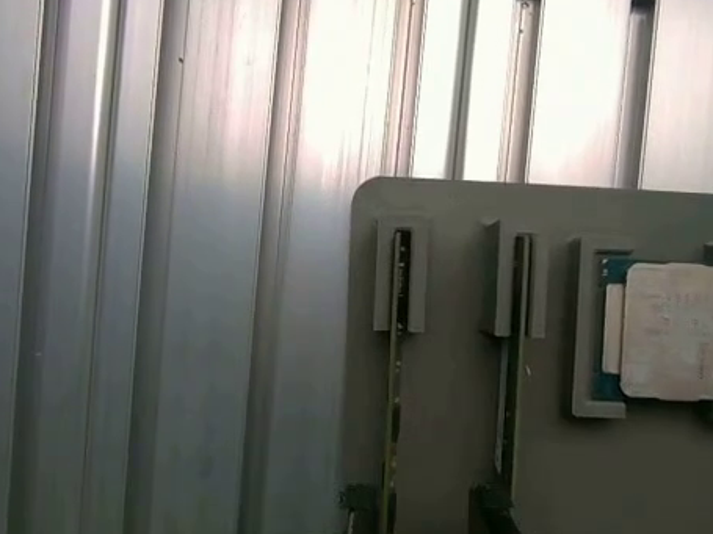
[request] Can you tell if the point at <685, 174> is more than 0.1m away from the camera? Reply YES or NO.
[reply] YES.
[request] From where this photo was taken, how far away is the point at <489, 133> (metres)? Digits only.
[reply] 0.212
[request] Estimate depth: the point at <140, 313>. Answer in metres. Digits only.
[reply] 0.213
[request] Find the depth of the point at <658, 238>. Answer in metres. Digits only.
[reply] 0.201
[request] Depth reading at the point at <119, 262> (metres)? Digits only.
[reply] 0.214
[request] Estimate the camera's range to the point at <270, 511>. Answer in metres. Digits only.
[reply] 0.208
